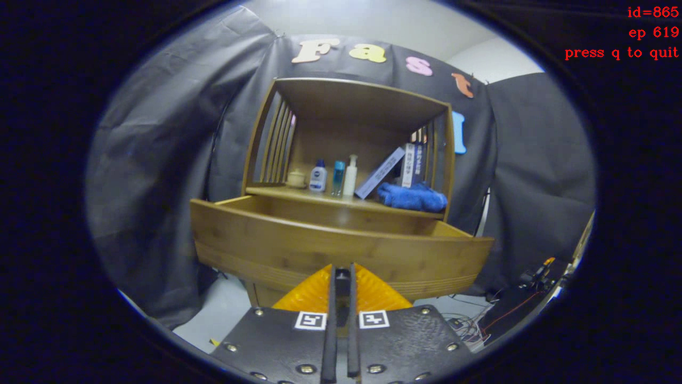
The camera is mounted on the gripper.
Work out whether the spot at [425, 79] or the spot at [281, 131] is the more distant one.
The spot at [425, 79].
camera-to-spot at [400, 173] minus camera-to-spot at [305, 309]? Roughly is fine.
22 inches.
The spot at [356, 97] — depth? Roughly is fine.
19 inches.
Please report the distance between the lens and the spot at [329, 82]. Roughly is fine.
15 inches.
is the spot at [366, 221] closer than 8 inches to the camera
No.
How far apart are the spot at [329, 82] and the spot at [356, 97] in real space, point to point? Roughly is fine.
5 inches.
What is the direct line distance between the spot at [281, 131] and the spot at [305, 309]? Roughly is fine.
26 inches.
